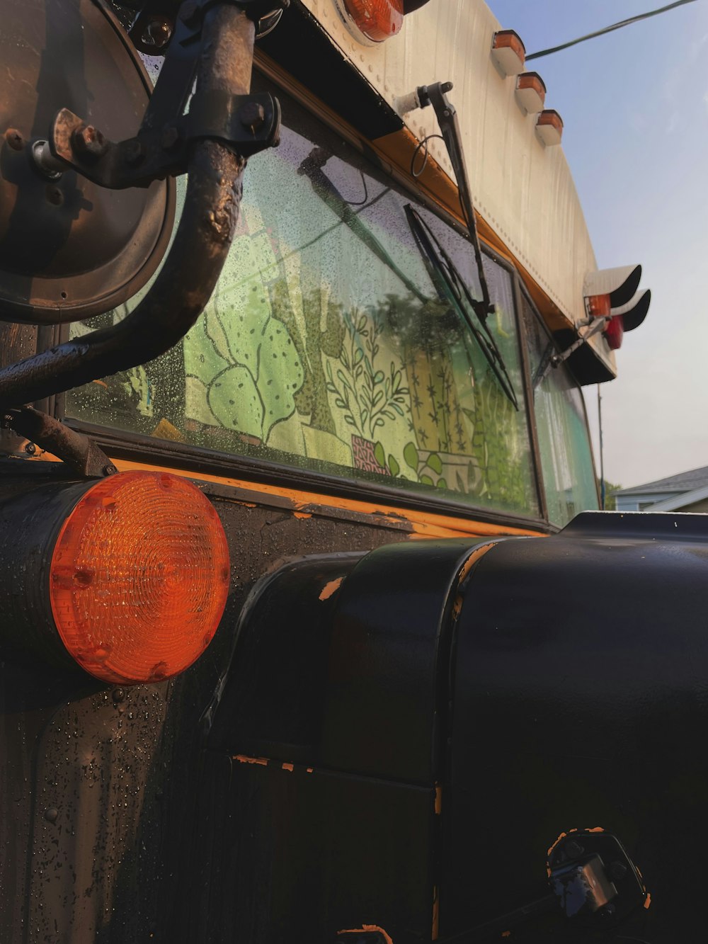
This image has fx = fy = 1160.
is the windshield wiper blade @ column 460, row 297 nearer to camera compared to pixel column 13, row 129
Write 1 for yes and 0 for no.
0
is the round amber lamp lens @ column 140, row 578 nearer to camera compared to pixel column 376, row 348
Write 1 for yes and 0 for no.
1
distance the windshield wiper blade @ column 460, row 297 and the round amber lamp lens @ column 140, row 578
Around 990 millimeters
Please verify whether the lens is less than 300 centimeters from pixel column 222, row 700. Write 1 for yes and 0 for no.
1
